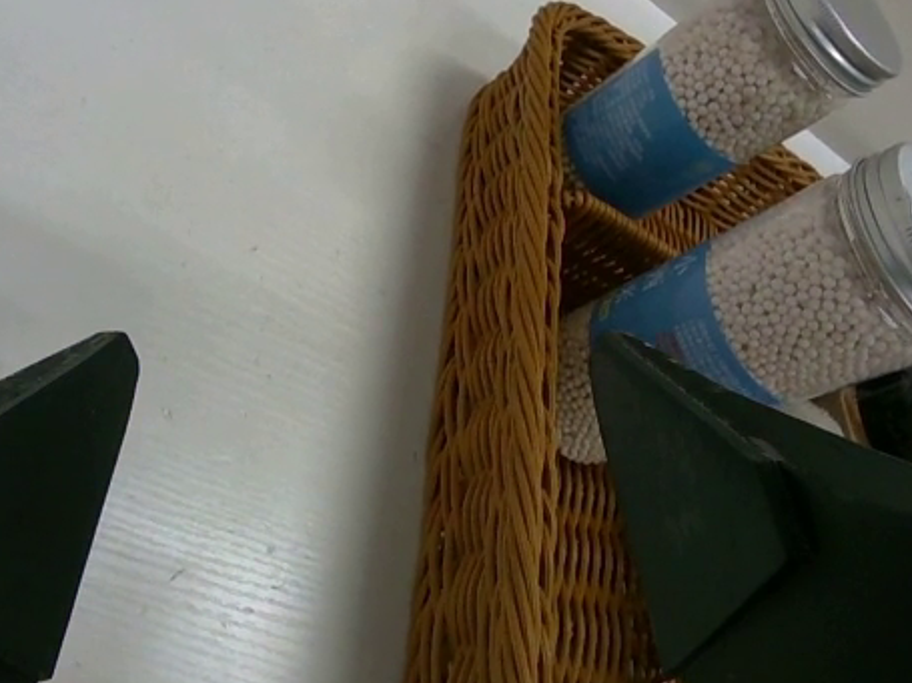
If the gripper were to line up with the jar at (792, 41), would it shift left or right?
right
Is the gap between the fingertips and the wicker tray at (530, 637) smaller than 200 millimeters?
Yes.
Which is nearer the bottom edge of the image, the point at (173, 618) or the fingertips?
The point at (173, 618).
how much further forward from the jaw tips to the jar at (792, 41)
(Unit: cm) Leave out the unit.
13.5
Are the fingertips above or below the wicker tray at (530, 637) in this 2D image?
Above.
